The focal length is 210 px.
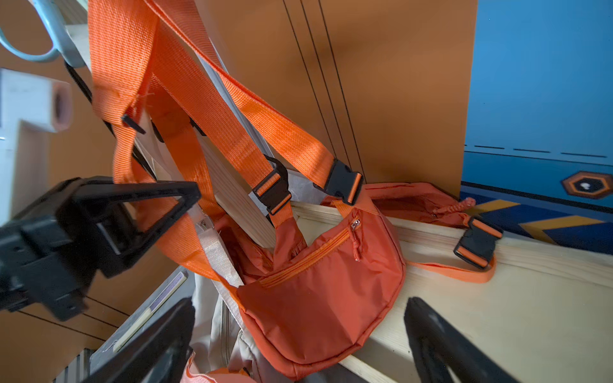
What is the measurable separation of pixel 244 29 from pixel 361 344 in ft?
1.976

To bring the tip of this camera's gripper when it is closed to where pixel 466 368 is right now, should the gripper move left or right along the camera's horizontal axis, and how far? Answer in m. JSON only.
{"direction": "right", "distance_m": 0.048}

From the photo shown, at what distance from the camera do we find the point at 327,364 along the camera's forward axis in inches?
10.75

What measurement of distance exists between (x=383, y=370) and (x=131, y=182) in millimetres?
385

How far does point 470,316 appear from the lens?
30.9 centimetres

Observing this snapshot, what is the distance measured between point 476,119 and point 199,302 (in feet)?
1.676

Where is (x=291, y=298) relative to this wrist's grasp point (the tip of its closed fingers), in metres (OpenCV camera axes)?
(-0.013, 0.107, 0.232)

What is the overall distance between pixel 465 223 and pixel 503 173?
0.093 metres

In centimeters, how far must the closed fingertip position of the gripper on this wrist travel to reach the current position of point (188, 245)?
16.4

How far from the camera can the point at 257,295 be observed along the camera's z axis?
12.02 inches

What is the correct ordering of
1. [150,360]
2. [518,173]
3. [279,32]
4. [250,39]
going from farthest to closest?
[250,39] > [279,32] > [518,173] > [150,360]

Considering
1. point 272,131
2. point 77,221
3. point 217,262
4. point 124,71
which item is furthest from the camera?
point 217,262

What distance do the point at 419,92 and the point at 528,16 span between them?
0.126 meters

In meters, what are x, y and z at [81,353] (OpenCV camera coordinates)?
(-0.581, 0.414, 0.571)

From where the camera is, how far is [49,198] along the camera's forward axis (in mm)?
150

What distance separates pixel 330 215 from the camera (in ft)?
1.588

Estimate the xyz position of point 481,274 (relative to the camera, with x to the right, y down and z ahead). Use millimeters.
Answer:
(262, 119, 309)

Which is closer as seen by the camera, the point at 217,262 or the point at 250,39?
the point at 217,262

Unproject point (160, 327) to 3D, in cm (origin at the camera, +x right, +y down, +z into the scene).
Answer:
(-4.9, 4.6, 7.6)

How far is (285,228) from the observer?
361 mm

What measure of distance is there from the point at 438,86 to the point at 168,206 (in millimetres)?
372

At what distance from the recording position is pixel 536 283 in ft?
0.991

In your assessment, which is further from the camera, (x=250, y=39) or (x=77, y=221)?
(x=250, y=39)

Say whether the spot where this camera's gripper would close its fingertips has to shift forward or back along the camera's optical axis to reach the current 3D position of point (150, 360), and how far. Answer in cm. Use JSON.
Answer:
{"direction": "back", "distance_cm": 2.7}

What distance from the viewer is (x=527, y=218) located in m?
0.357

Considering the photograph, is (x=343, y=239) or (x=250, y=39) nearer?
(x=343, y=239)

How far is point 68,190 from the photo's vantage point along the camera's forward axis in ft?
0.516
